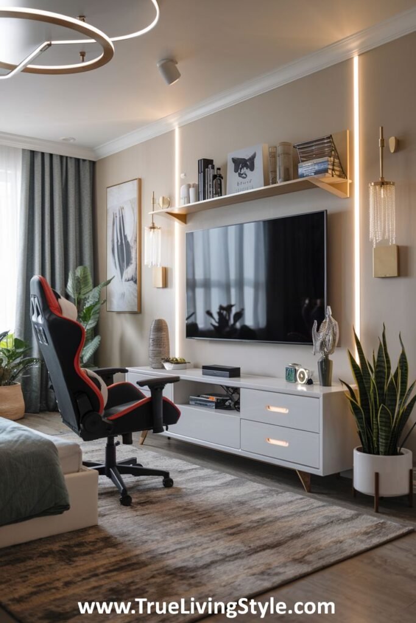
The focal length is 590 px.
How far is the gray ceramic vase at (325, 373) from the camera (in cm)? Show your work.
Endpoints: (325, 357), (325, 387)
Real size ≈ 17.9 cm
Size in the image = 387 − 357 = 30 px
Distance from the camera = focal length × real size ÷ size in the image = 590 × 17.9 ÷ 30 = 352.0 cm
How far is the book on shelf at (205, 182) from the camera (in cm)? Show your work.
Endpoints: (205, 158), (205, 199)
Real size ≈ 31.4 cm
Size in the image = 199 − 158 = 41 px
Distance from the camera = focal length × real size ÷ size in the image = 590 × 31.4 ÷ 41 = 451.9 cm
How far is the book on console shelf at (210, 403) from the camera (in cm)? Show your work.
Endpoints: (189, 400), (232, 403)
Real size ≈ 30.4 cm
Size in the image = √((232 − 189)² + (403 − 400)²) = 43 px
Distance from the camera = focal length × real size ÷ size in the image = 590 × 30.4 ÷ 43 = 417.1 cm
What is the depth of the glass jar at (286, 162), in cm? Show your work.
Endpoints: (285, 142), (284, 182)
Real size ≈ 26.6 cm
Size in the image = √((285 − 284)² + (182 − 142)²) = 40 px
Distance from the camera = focal length × real size ÷ size in the image = 590 × 26.6 ÷ 40 = 392.4 cm
